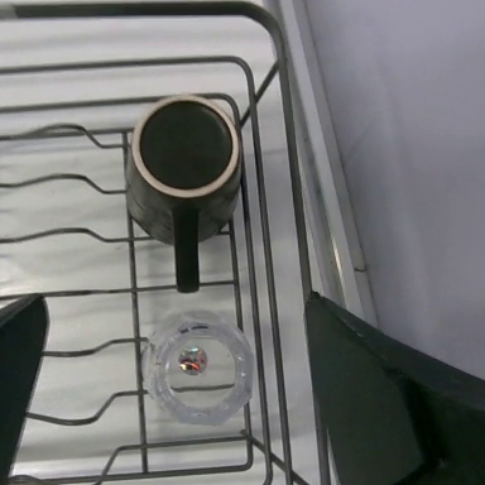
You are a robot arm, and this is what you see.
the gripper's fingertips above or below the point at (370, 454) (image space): above
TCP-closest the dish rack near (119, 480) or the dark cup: the dark cup
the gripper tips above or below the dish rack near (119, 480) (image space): above
